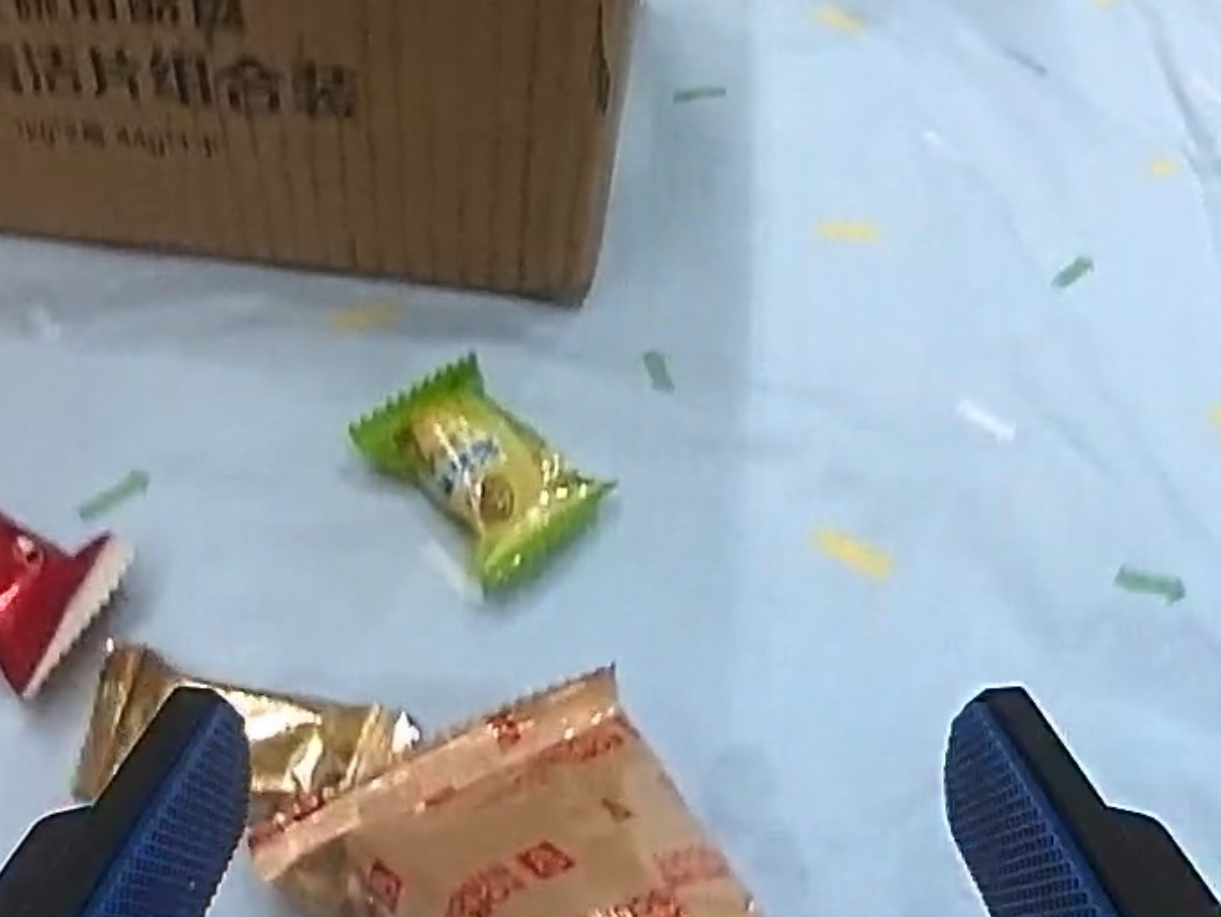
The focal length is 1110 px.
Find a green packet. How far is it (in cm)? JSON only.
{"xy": [476, 458], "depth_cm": 20.2}
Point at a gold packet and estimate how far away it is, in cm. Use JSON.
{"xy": [316, 750], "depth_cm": 17.2}
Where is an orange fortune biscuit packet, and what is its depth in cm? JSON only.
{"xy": [526, 865], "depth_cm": 13.7}
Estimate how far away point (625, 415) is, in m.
0.23
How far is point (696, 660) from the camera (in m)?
0.19
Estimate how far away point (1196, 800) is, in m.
0.18
